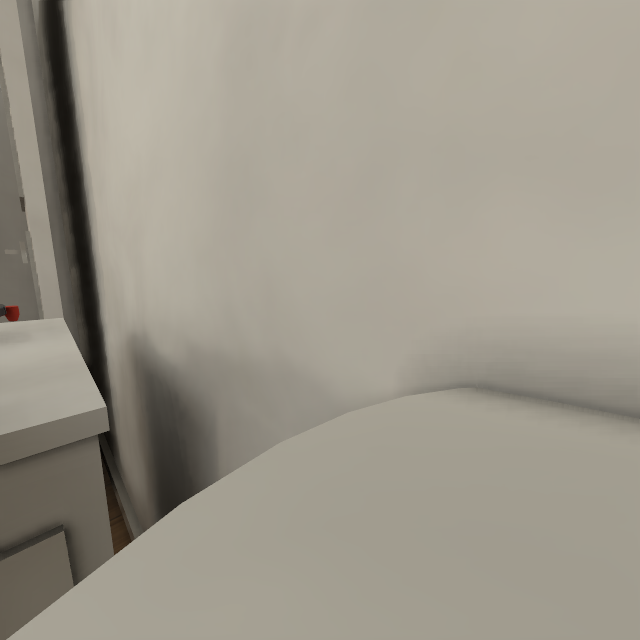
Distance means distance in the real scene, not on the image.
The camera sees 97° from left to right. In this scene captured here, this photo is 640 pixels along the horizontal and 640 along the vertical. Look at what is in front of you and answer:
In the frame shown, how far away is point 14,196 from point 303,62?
2.431 metres

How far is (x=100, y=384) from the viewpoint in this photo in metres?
1.474

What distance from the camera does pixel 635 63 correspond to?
11.3cm

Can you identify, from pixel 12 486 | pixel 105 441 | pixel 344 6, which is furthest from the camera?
pixel 105 441

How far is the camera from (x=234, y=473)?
0.308ft

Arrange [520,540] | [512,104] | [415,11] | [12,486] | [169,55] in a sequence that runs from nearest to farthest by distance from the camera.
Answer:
1. [520,540]
2. [512,104]
3. [415,11]
4. [12,486]
5. [169,55]

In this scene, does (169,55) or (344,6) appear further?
(169,55)

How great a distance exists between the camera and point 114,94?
64.8 cm

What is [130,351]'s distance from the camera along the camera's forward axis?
0.855 m

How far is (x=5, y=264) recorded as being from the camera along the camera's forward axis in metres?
1.743

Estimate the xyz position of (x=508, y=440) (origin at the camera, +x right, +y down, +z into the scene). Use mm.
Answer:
(69, 44, 103)

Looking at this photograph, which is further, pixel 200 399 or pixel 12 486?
pixel 200 399

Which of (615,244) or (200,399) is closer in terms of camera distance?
(615,244)

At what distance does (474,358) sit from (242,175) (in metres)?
0.300

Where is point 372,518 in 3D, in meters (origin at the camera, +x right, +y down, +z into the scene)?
(0.013, 0.050, 0.070)

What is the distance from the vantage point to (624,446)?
97mm

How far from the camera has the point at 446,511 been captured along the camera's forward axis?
71 millimetres

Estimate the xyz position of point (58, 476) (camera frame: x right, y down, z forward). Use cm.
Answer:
(-28.3, 16.9, 30.5)

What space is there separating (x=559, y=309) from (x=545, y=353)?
23 millimetres

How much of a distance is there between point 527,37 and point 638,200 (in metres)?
0.094

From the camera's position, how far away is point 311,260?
25.7 centimetres

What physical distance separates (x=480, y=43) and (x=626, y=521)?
0.689 ft

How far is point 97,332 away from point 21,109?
848 mm
